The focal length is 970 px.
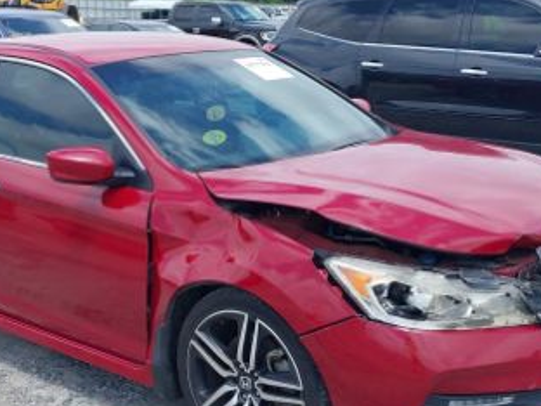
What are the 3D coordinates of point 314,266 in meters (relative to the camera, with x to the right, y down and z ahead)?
(0.15, 0.21, 3.27)

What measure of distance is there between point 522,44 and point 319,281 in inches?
215

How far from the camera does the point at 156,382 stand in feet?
12.4

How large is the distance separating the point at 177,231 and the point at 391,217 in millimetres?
835

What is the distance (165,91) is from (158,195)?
26.0 inches

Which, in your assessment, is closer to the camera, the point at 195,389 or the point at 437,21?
the point at 195,389

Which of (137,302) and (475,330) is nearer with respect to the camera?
(475,330)

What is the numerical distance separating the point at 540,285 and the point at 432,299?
431 millimetres

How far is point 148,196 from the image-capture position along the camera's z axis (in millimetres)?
3766

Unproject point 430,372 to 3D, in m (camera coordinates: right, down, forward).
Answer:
(0.51, 0.54, 3.10)

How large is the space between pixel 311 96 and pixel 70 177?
1469 millimetres

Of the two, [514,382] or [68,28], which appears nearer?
[514,382]

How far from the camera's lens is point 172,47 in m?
4.61

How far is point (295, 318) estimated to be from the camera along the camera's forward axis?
3256 millimetres

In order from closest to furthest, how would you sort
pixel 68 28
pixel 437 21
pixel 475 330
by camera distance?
1. pixel 475 330
2. pixel 437 21
3. pixel 68 28

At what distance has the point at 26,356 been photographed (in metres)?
4.78

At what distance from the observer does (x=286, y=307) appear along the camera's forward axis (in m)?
3.27

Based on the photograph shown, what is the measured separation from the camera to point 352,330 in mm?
3158

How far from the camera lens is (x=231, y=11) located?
31.4 metres

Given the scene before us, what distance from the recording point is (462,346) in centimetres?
313

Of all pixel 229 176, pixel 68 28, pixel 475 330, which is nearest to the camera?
pixel 475 330

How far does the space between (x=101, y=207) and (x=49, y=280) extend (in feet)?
1.58

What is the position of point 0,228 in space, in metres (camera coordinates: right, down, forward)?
(-1.21, 0.11, 4.31)
